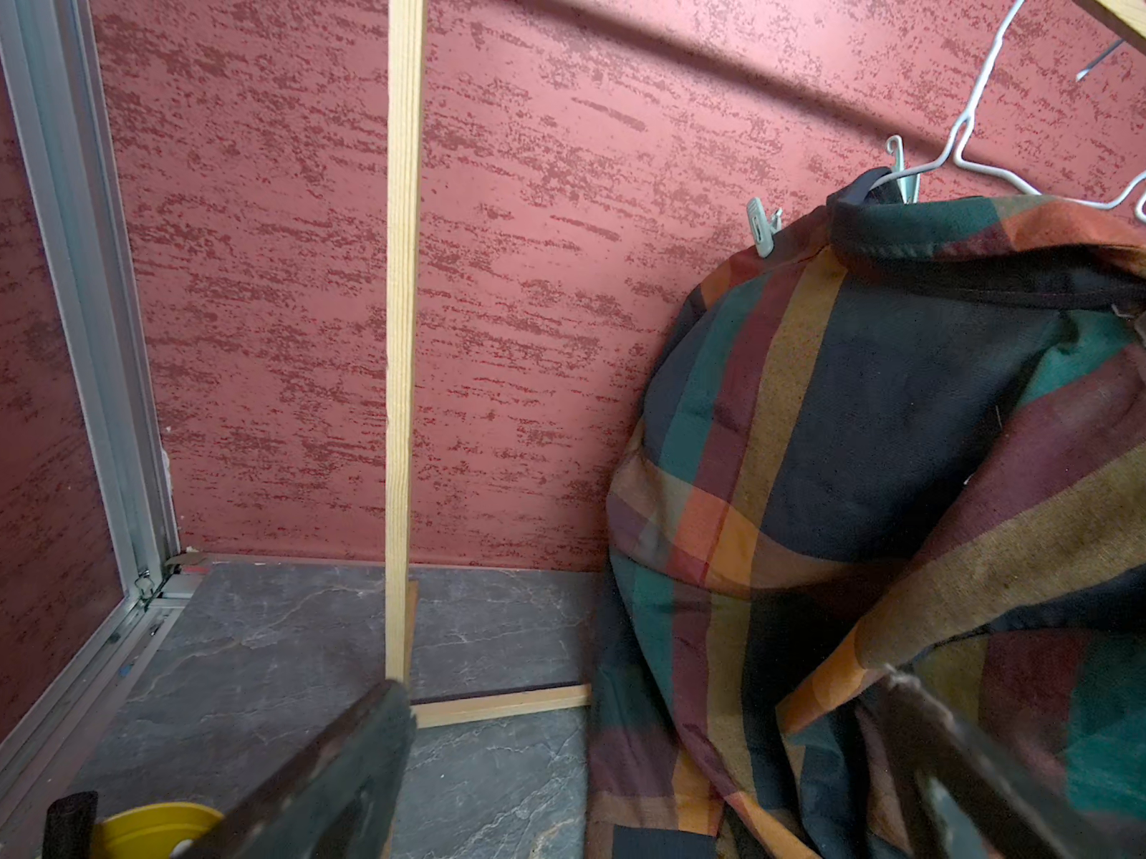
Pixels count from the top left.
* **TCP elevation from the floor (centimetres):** 35.1
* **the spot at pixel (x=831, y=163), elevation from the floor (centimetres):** 48.9
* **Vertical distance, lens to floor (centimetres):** 43.5
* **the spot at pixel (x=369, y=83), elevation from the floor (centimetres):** 42.8
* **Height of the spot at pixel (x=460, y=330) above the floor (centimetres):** 26.2
